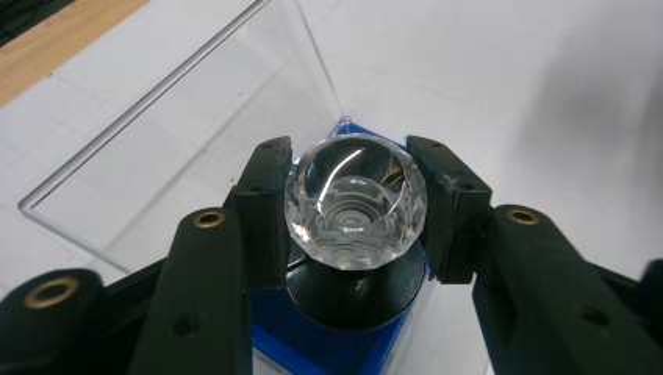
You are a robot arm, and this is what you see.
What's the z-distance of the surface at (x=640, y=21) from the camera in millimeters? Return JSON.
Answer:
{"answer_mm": 280}
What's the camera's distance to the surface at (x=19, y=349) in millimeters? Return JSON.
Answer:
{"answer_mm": 47}
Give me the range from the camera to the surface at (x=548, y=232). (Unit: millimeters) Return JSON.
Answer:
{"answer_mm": 71}
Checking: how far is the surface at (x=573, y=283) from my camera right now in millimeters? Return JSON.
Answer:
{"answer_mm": 57}
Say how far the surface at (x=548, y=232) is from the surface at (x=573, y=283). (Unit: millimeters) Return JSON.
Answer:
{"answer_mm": 16}
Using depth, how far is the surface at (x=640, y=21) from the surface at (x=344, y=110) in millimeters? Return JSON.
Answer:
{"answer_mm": 264}
